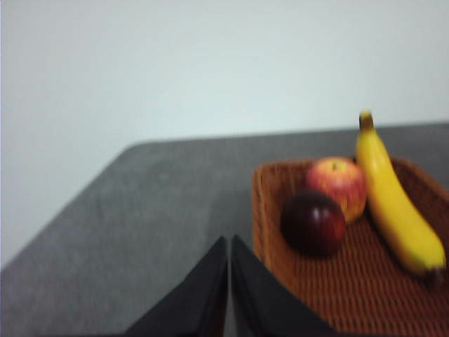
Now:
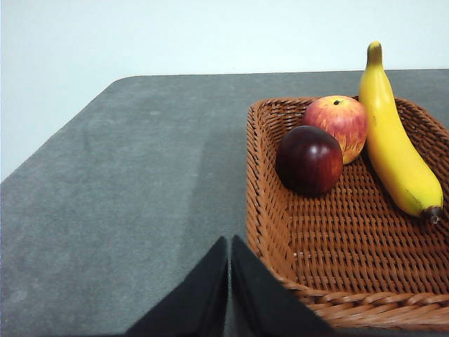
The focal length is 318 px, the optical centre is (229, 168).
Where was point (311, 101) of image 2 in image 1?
[311, 164]
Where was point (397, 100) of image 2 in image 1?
[393, 160]
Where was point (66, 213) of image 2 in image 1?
[79, 283]
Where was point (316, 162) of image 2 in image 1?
[319, 224]
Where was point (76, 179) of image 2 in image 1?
[90, 247]
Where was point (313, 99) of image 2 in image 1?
[313, 161]
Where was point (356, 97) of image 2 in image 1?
[354, 159]
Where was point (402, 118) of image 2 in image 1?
[400, 178]
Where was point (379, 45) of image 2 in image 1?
[369, 113]
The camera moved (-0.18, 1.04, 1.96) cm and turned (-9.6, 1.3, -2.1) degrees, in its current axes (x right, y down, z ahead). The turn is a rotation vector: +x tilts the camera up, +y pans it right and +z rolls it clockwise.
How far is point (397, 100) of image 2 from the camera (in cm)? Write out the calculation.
Same point in image 1: (393, 160)
Lens distortion: small
Corrected for the turn = (393, 160) rotated by (9.6, -1.3, 2.1) degrees = (388, 112)
Disparity in y = 112 − 100 = 12 px
Pixels from centre = 112 − 168 = -56 px
Depth = (focal length × move down − pixels from centre × move ahead) ÷ disparity = (318 × 1.04 − (-56) × 1.96) ÷ 12 = (330.72 − (-109.76)) ÷ 12 = 440.48 ÷ 12 = 36.7 cm
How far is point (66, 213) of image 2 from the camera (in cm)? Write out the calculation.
Same point in image 1: (79, 283)
Lens distortion: small
Corrected for the turn = (79, 283) rotated by (9.6, -1.3, 2.1) degrees = (74, 221)
Disparity in x = 74 − 66 = 8 px, too small to triangulate
Depth by eye ≈ 31.7 cm
